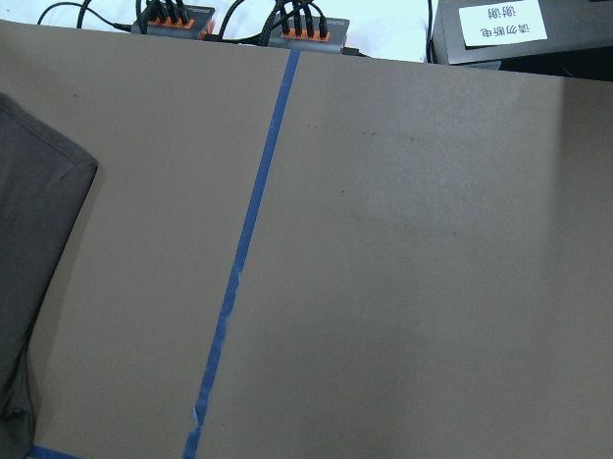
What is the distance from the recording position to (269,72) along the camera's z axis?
44.5 cm

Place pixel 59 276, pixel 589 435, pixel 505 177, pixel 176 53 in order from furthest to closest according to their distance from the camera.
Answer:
1. pixel 176 53
2. pixel 59 276
3. pixel 505 177
4. pixel 589 435

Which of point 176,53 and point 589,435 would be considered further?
point 176,53

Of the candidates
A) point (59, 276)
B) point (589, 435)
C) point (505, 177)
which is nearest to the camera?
point (589, 435)

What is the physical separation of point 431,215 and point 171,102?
0.901 ft

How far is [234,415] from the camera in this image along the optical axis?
361 millimetres

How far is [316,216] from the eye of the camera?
0.399 metres

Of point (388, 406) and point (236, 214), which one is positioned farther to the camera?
point (236, 214)

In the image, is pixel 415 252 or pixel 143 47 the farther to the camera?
pixel 143 47

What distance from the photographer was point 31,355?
0.399 metres

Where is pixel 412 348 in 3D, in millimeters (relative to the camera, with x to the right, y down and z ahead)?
(84, 94, 358)

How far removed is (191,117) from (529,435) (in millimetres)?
396

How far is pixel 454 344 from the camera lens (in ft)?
1.163

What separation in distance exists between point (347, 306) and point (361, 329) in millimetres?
21

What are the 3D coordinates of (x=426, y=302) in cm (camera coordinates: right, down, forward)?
(9.7, 5.9, 36.6)

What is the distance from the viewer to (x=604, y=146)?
0.381m

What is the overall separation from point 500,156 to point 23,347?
0.447 metres

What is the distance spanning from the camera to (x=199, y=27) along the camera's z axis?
1.817 ft

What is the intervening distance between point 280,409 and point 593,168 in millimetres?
325

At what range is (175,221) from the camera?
416 mm

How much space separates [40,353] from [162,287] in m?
0.121

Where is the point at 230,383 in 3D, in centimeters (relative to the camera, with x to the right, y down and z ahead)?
(-6.1, 12.5, 36.9)

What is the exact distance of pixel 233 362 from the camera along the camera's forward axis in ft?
1.224
